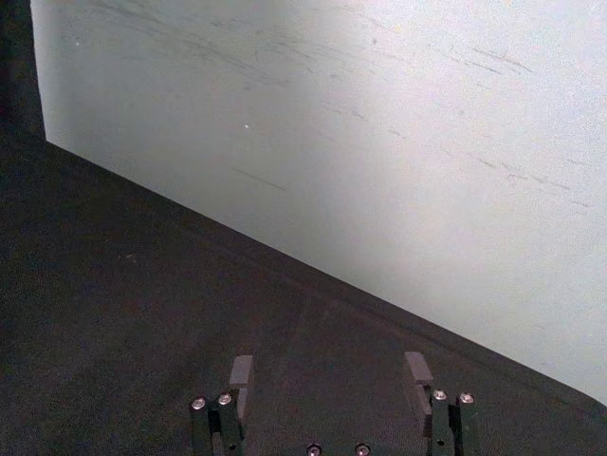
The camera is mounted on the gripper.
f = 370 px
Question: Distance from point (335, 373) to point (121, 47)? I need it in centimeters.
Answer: 74.9

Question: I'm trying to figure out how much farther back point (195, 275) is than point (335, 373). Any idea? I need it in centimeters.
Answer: 5.1

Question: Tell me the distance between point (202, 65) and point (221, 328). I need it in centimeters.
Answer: 56.0

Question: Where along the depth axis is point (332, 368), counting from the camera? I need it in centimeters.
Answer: 30.3

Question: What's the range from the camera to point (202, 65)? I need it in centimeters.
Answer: 69.3

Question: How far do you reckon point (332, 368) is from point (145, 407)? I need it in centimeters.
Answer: 14.2

